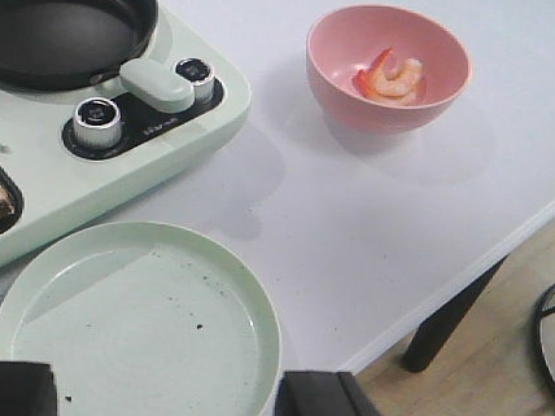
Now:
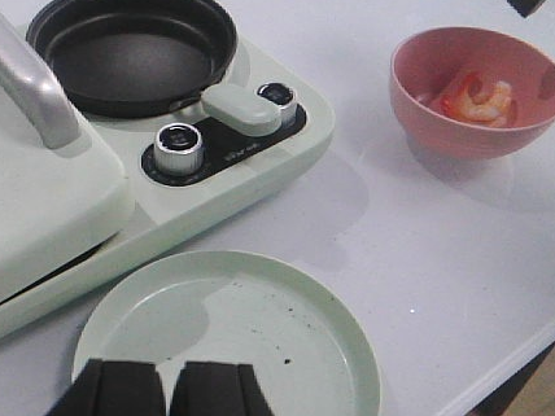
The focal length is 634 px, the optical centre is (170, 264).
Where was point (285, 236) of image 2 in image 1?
[204, 207]
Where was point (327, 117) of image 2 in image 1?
[244, 92]
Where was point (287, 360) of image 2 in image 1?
[199, 326]
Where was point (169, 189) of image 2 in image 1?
[87, 163]
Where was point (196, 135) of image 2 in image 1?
[114, 110]
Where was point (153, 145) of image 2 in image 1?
[72, 119]
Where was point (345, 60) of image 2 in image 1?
[270, 32]
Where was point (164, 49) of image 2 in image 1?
[88, 20]
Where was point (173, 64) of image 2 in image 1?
[95, 35]
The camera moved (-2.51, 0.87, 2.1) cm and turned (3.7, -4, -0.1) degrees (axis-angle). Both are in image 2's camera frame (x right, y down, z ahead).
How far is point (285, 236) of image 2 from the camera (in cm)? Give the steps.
Same point in image 1: (204, 207)
Lens distortion: small
Without the rotation = (204, 207) rotated by (-3.7, 4, 0.1) degrees = (248, 248)
Disparity in x = 248 - 285 = -37 px
Pixels from centre = 248 - 170 = 78 px
Depth = (focal length * move right - pixels from centre * move ahead) / disparity = (634 * (-2.51) - 78 * 2.1) / (-37) = (-1591.34 - 163.8) / (-37) = -1755.14 / (-37) = 47.4 cm
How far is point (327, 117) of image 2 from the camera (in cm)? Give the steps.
Same point in image 1: (244, 92)
Lens distortion: small
Without the rotation = (244, 92) rotated by (-3.7, 4, 0.1) degrees = (288, 134)
Disparity in x = 288 - 327 = -39 px
Pixels from centre = 288 - 170 = 118 px
Depth = (focal length * move right - pixels from centre * move ahead) / disparity = (634 * (-2.51) - 118 * 2.1) / (-39) = (-1591.34 - 247.8) / (-39) = -1839.14 / (-39) = 47.2 cm
